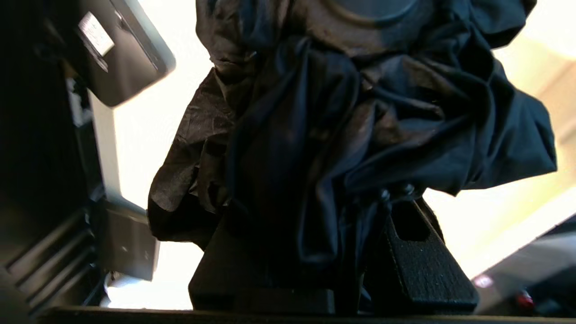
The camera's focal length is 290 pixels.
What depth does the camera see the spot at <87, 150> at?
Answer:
39.1 cm
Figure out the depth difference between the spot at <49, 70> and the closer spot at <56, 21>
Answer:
4.5 cm
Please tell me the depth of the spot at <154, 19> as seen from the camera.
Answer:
26.0 cm
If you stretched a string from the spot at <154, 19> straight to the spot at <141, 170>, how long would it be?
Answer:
21.1 cm
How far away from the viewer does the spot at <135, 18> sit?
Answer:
25.4 cm
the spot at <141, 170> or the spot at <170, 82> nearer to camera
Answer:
The spot at <170, 82>
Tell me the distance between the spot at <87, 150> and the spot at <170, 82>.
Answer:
19.1 cm
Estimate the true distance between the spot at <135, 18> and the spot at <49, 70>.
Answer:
14.2 cm
